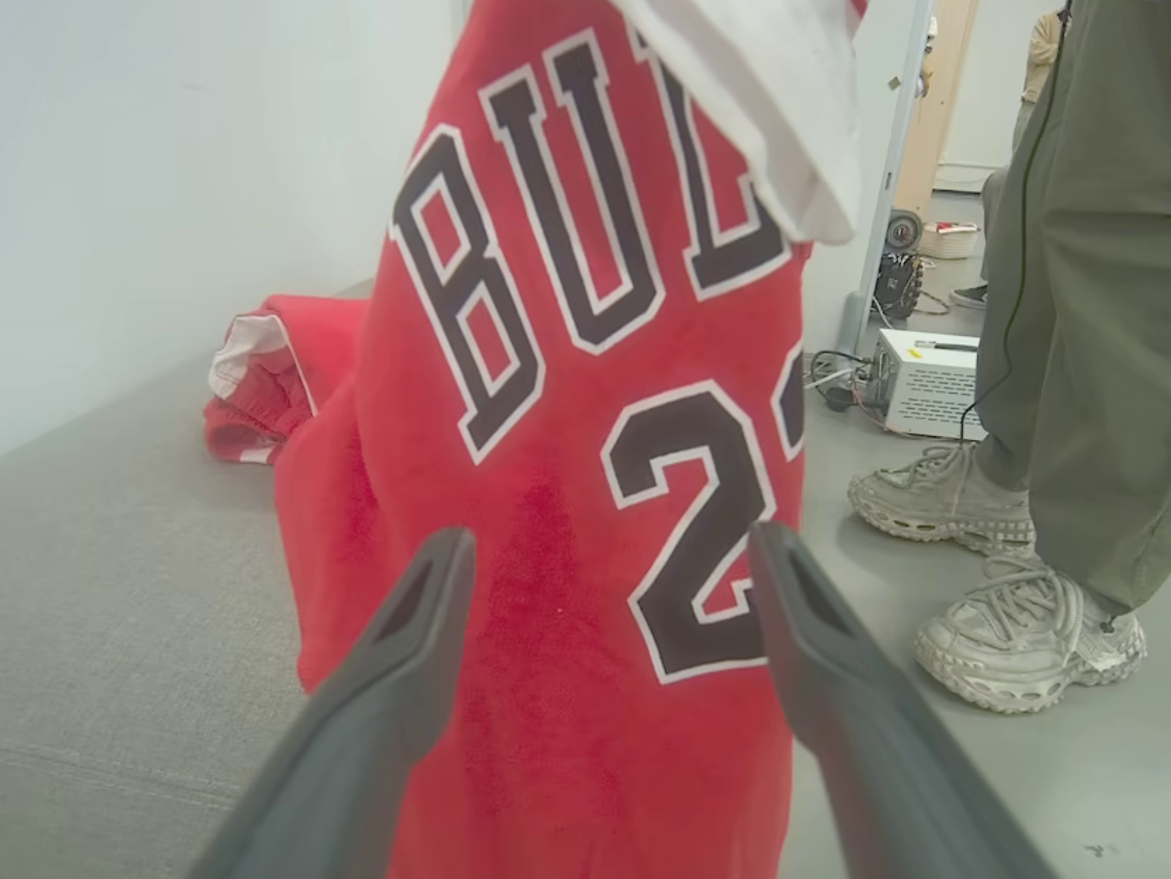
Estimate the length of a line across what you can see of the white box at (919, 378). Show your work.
Actual size ≈ 19.3 cm
Edges: (914, 434), (924, 332)
Size in pixels = √((924 − 914)² + (434 − 332)²) = 102 px
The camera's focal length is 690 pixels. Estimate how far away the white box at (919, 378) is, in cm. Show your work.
Depth = focal length × actual size ÷ size in pixels = 690 × 19.3 ÷ 102 = 130.6 cm
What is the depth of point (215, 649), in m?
0.311
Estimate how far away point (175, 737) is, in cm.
28.1
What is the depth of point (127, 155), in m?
0.661
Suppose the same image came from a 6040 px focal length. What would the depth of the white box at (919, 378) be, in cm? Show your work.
Depth = focal length × actual size ÷ size in pixels = 6040 × 19.3 ÷ 102 = 1142.9 cm
